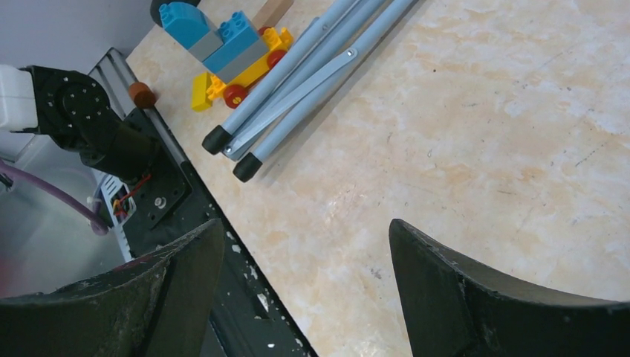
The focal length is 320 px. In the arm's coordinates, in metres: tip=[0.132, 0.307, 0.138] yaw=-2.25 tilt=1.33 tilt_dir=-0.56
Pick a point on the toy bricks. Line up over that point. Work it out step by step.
Toy bricks: pixel (223, 44)
Where the gripper would land: (378, 267)
Offset right in the picture ≈ -0.122 m
Offset up in the picture ≈ 0.219 m
Picture right, in the arm's axes = (cos(yaw), sin(yaw)) = (cos(-2.25), sin(-2.25)) = (-0.628, -0.778)
Picture up, in the arm's axes = (-sin(yaw), cos(yaw)) = (0.778, -0.628)
Move = offset right × picture right + offset up × picture up = -0.122 × (-0.628, -0.778) + 0.219 × (0.778, -0.628) = (0.247, -0.043) m
Goal = tip + move = (0.132, 0.307) + (0.247, -0.043) = (0.379, 0.264) m
Length of the move = √(0.247² + (-0.043)²) = 0.251 m
Lined up already (within 0.02 m)? 0.251 ≥ 0.02, so no
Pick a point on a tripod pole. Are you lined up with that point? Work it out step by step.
Tripod pole: pixel (290, 89)
Where the gripper would land: (378, 267)
Offset right in the picture ≈ -0.058 m
Offset up in the picture ≈ 0.163 m
Picture right, in the arm's axes = (cos(yaw), sin(yaw)) = (cos(-2.25), sin(-2.25)) = (-0.628, -0.778)
Picture up, in the arm's axes = (-sin(yaw), cos(yaw)) = (0.778, -0.628)
Move = offset right × picture right + offset up × picture up = -0.058 × (-0.628, -0.778) + 0.163 × (0.778, -0.628) = (0.163, -0.057) m
Goal = tip + move = (0.132, 0.307) + (0.163, -0.057) = (0.295, 0.250) m
Length of the move = √(0.163² + (-0.057)²) = 0.173 m
Lined up (within 0.02 m)? 0.173 ≥ 0.02, so no
